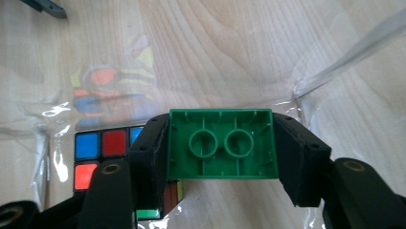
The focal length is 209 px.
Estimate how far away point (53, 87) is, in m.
0.202
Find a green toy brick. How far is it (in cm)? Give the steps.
Position in the image: (220, 143)
Endpoints: (223, 109), (223, 179)
Apparent size = 179 − 109 = 70 px
True size ≈ 3.1 cm
Distance from the camera = focal length × true size ÷ apparent size = 209 × 3.1 ÷ 70 = 9.3 cm
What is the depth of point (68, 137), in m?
0.189
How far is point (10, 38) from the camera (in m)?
0.218
